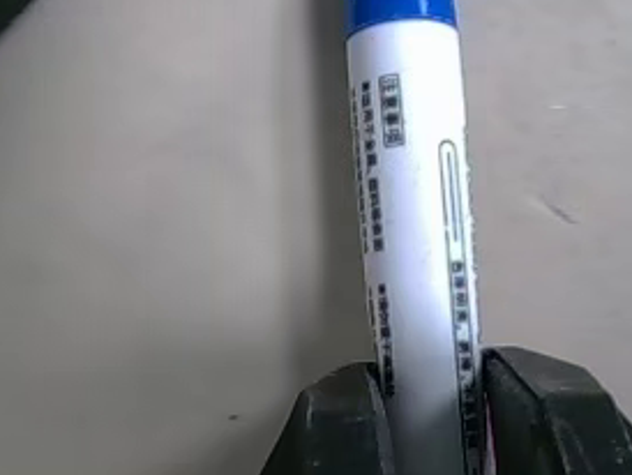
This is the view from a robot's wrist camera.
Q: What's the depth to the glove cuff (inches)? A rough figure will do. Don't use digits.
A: not in the image
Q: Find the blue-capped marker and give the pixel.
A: column 427, row 305
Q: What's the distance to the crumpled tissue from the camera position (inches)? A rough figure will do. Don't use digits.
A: not in view
